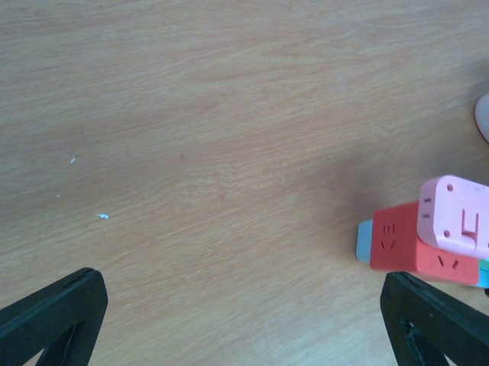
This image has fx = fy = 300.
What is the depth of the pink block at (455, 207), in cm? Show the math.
Physical size ≈ 5.8 cm
Opposite edges: (451, 252), (459, 176)
Size in pixels = √((459 - 451)² + (252 - 176)²) = 76 px
Depth = focal length · physical size / size in pixels = 300 · 5.8 / 76 = 22.9 cm
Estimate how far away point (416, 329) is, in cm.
7.7
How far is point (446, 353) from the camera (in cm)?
6.5
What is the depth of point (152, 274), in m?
0.263
